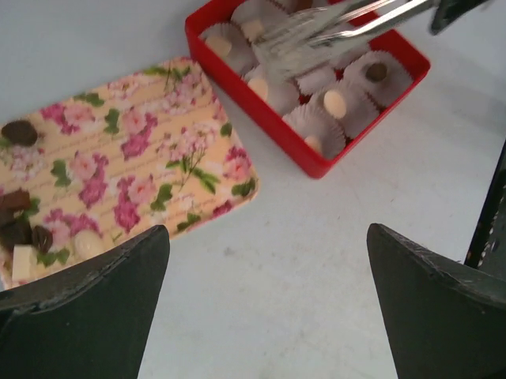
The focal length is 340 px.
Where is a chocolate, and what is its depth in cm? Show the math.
Location: (20, 133)
Edges: (1, 133), (36, 133)
Apparent size = 36 - 1 = 35 px
Physical size: about 3.9 cm
Distance from the camera = focal length * physical size / apparent size = 340 * 3.9 / 35 = 37.9 cm
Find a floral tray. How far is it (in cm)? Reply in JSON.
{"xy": [136, 163], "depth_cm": 41.2}
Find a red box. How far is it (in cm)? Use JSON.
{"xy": [257, 106], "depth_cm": 40.3}
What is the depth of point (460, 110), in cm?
48.1
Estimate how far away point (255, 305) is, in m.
0.390
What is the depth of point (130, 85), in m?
0.434
